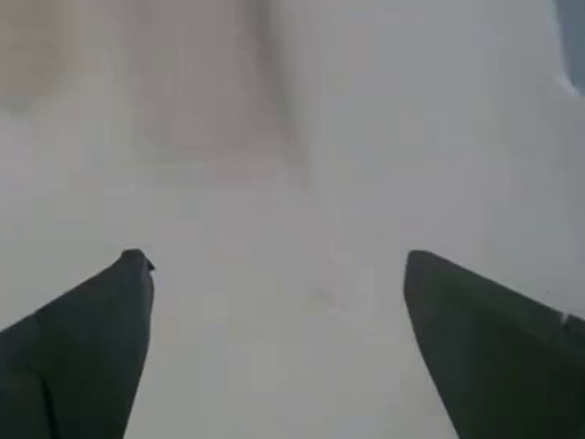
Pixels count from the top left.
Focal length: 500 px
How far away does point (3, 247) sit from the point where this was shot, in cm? 21.5 centimetres
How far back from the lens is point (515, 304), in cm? 8.8 centimetres
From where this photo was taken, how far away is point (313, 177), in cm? 25.9 centimetres
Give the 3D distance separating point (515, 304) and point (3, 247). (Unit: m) 0.211 metres
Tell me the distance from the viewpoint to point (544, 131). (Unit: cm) 29.4 centimetres
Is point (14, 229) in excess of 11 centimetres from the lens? yes
